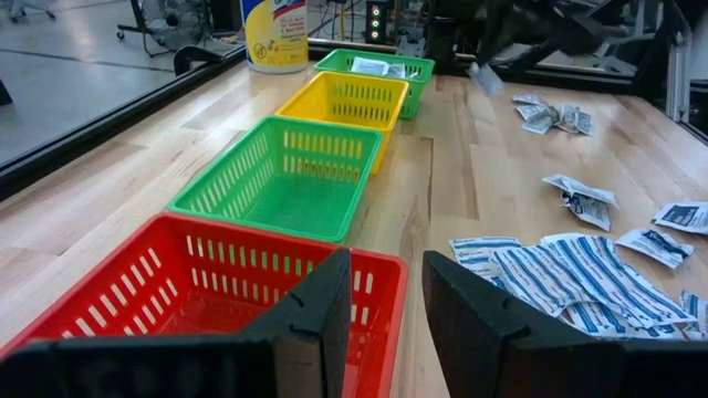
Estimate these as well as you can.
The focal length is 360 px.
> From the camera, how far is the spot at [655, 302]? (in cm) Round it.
Its depth is about 26 cm.
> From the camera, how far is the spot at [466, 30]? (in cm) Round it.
Depth: 71 cm.
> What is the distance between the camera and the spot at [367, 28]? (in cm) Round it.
It's about 76 cm away.
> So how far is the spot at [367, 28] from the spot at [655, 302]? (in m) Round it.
roughly 0.70 m
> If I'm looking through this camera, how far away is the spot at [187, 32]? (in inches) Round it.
Depth: 124 in.
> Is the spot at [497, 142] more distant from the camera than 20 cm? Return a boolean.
True
